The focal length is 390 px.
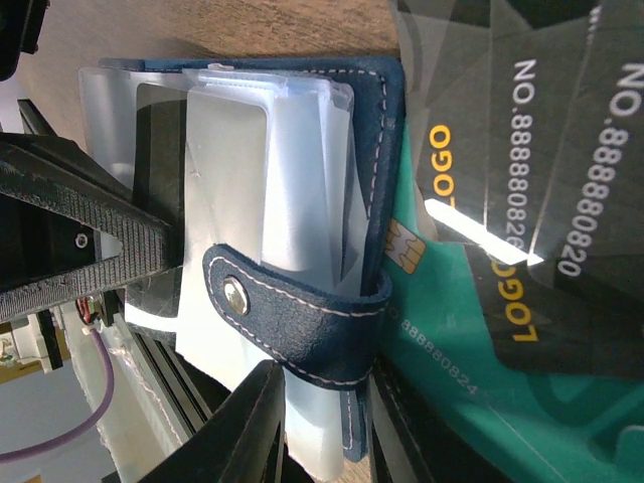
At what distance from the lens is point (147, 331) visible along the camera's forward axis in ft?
0.51

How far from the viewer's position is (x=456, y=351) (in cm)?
7.6

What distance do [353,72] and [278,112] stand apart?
0.02 m

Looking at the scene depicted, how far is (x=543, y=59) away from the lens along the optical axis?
0.05m

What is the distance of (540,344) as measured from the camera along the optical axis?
6.3cm

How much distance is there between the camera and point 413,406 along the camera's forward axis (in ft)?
0.23

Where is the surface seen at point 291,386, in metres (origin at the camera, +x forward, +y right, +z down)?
(0.099, -0.007, 0.037)

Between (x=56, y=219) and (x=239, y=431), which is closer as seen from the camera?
(x=239, y=431)

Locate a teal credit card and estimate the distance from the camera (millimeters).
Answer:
[452,333], 76 millimeters

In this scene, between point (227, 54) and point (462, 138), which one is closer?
point (462, 138)

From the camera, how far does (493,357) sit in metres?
0.07

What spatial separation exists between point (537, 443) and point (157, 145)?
0.12 meters

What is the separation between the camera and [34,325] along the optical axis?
3.882 feet

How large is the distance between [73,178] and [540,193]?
0.429 feet

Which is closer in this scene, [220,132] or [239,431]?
[239,431]

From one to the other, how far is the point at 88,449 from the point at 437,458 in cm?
360.2

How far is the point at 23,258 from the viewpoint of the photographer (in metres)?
0.14

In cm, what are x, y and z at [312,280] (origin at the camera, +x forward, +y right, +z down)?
(8.6, -0.2, 0.8)
